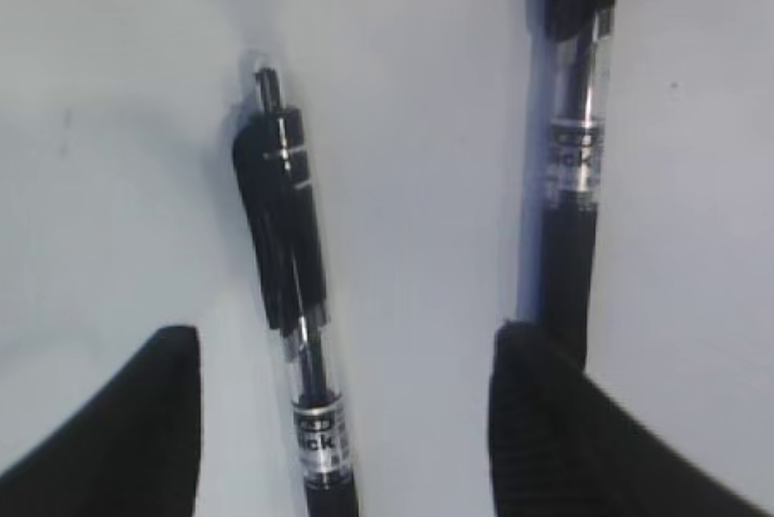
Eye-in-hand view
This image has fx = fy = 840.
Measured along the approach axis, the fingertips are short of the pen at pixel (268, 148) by 0.06 m.
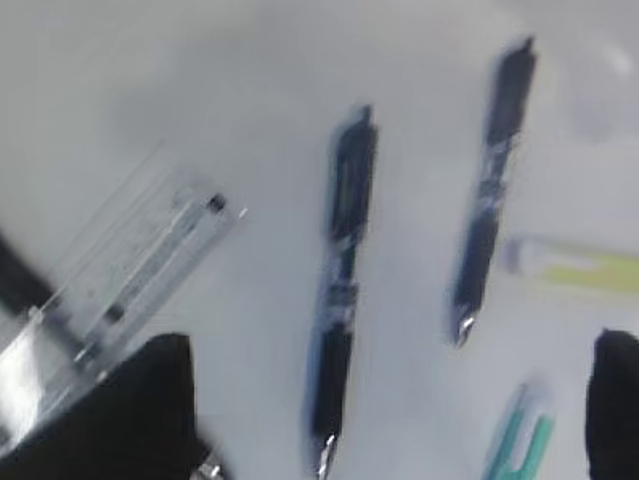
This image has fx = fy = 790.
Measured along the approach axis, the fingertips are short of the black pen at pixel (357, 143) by 0.21 m.
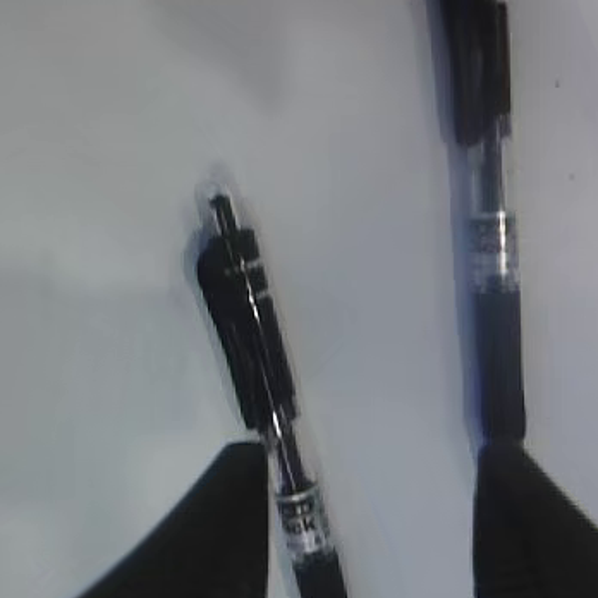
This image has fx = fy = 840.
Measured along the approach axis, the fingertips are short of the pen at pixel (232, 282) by 0.09 m.
